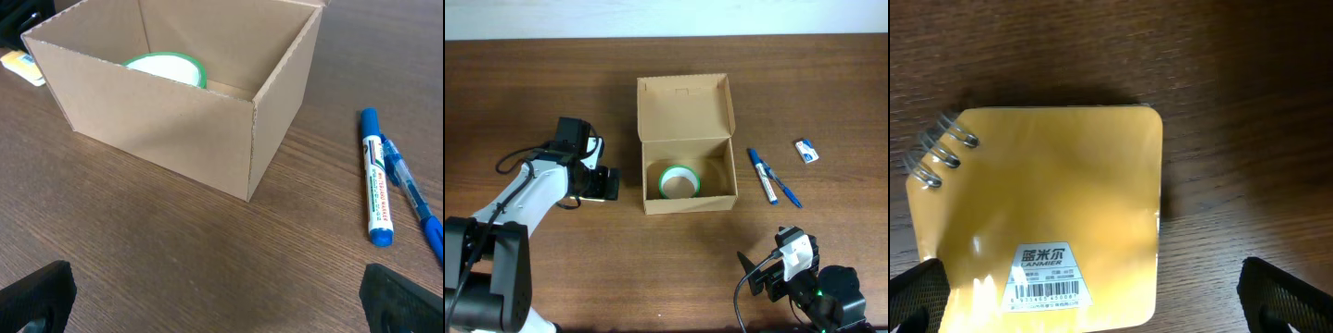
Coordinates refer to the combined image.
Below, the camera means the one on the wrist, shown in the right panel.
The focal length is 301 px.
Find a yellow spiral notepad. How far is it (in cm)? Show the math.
Location: (1040, 213)
Edge pixels: (913, 222), (1159, 218)
Size in the image = √((1159 − 913)² + (222 − 218)²) = 246 px
True size ≈ 7.9 cm
Distance from the camera = focal length × true size ÷ size in the image = 301 × 7.9 ÷ 246 = 9.7 cm
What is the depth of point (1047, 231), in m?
0.10
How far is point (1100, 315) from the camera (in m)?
0.11
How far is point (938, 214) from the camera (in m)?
0.09
